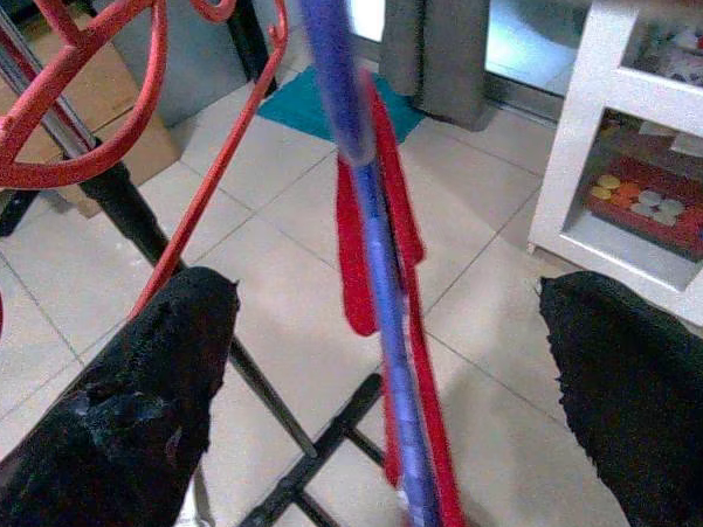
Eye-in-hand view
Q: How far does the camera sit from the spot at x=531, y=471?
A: 81 cm.
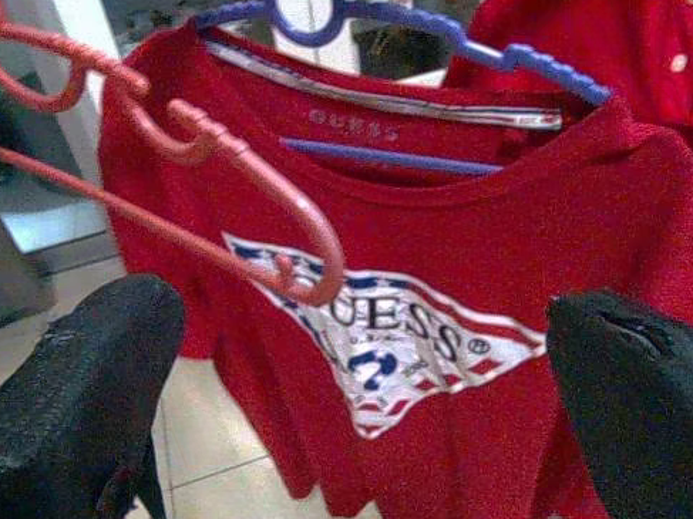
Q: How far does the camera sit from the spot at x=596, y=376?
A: 9 cm.
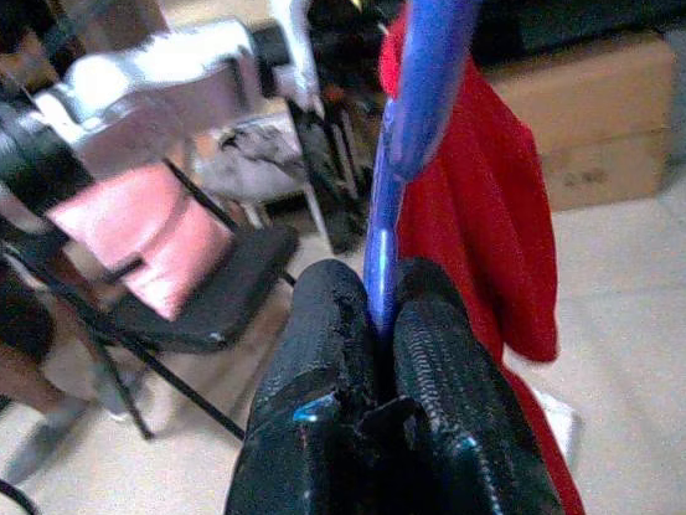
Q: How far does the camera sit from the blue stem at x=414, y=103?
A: 7 cm.
